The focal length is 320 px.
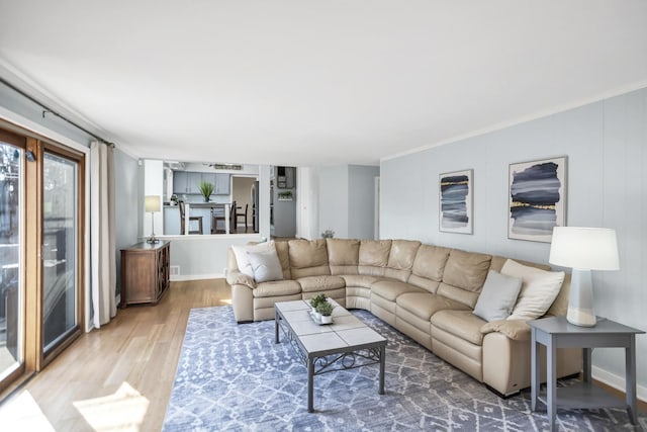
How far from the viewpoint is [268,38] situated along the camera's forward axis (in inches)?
71.7

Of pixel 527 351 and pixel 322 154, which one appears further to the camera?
pixel 322 154

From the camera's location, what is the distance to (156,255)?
4.75 metres

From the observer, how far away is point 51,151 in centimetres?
301

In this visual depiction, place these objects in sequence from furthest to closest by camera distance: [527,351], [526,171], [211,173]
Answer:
[211,173]
[526,171]
[527,351]

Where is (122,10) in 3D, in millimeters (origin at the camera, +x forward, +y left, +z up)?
(1547, 971, 993)

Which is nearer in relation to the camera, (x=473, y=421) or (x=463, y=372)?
(x=473, y=421)

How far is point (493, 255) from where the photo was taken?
12.1ft

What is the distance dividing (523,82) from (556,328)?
5.95 ft

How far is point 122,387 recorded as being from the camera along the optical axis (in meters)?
2.55

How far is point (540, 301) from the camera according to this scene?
2615 millimetres

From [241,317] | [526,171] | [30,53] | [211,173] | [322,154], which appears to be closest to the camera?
[30,53]

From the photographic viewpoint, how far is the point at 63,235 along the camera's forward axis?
11.1 feet

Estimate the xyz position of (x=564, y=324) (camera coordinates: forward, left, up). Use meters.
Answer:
(2.28, -1.72, -0.77)

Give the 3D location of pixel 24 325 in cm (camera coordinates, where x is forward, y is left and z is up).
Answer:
(273, 255, -93)

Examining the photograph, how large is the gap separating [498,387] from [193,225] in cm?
694

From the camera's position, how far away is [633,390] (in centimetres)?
215

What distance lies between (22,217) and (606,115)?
4998mm

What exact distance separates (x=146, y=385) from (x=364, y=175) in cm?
555

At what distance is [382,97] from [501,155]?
1.78 meters

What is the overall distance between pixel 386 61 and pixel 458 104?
1.22 m

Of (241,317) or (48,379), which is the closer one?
(48,379)

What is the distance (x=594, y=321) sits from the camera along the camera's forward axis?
2.23 m
